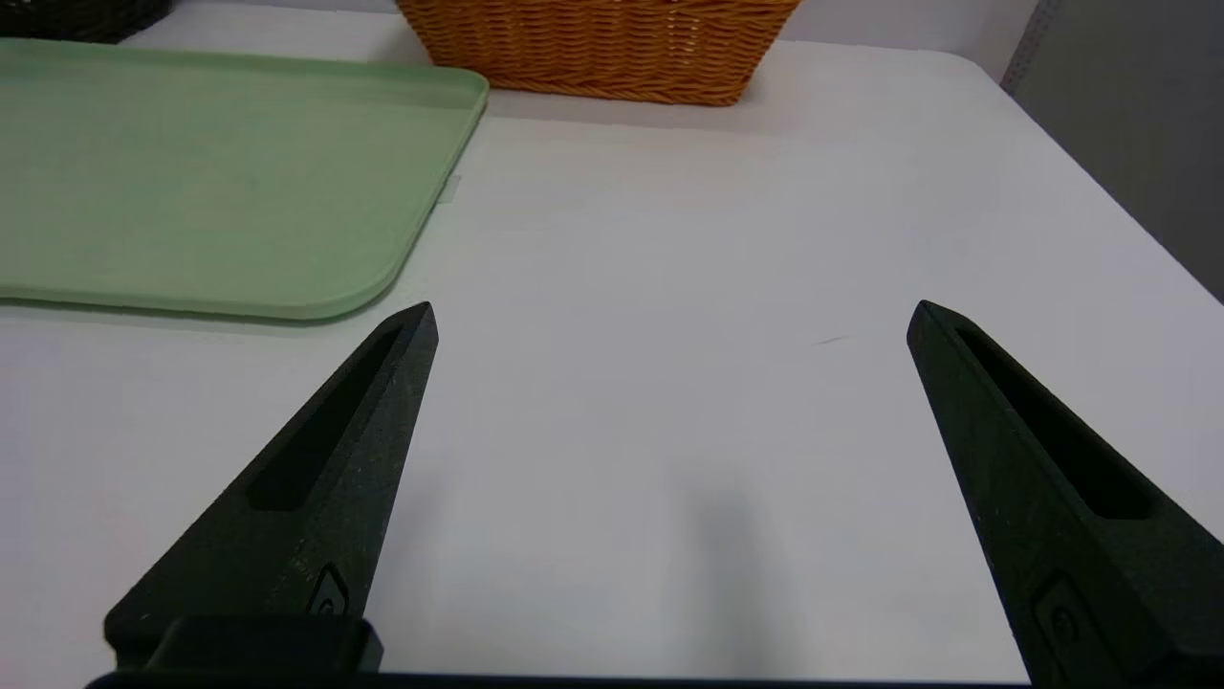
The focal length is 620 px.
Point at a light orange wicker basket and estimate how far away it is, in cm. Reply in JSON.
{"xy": [669, 51], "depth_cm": 41.5}
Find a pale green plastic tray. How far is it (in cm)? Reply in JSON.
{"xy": [223, 180], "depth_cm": 34.3}
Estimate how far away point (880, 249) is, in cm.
32.9
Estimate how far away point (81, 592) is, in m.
0.181
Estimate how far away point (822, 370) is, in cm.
26.1
